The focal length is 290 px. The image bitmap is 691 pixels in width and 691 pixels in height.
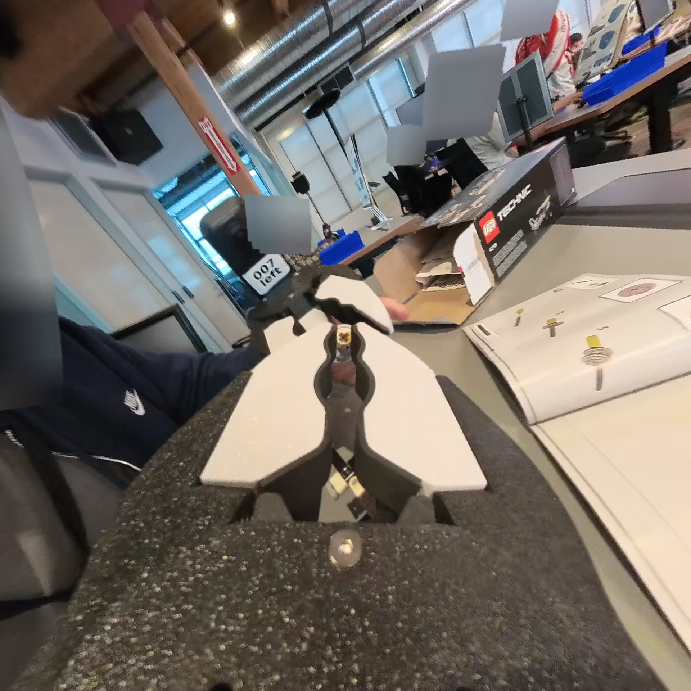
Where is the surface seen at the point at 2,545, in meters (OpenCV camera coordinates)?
(-0.233, 0.136, 0.197)

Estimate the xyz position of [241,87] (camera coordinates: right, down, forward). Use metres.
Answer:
(-1.358, -3.360, 3.778)

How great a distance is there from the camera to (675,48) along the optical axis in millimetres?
3086

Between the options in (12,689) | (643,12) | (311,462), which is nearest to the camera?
(311,462)

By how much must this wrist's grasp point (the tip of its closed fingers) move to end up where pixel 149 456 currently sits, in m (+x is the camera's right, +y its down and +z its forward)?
(-0.210, 0.128, 0.167)

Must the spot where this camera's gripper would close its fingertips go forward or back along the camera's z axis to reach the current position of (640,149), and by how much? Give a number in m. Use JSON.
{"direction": "forward", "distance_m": 2.530}

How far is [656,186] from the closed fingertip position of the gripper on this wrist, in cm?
48.7

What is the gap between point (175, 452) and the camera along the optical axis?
6.9 cm

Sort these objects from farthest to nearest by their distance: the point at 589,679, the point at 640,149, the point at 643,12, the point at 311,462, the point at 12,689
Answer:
the point at 640,149 → the point at 643,12 → the point at 12,689 → the point at 311,462 → the point at 589,679

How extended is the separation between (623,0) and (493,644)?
323.6 centimetres

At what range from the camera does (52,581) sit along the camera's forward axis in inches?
8.06

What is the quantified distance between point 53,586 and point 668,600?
1.135ft

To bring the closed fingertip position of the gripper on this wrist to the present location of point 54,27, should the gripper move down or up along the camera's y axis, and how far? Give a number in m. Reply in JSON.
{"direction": "up", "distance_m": 2.339}

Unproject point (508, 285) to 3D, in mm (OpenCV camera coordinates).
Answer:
(202, -74, 358)

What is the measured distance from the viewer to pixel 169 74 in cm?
230.5

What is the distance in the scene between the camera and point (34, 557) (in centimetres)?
20.4

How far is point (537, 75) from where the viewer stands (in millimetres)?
1449

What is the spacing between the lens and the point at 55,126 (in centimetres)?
270.1

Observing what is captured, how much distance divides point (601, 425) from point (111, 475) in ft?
1.25

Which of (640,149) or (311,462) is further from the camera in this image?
(640,149)

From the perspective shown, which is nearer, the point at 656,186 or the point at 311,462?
the point at 311,462

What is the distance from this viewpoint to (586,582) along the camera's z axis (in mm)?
50

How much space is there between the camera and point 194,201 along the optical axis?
15.171ft

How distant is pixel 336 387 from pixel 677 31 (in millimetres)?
5332

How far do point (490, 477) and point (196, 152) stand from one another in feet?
15.85

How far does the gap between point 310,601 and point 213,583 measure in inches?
0.61
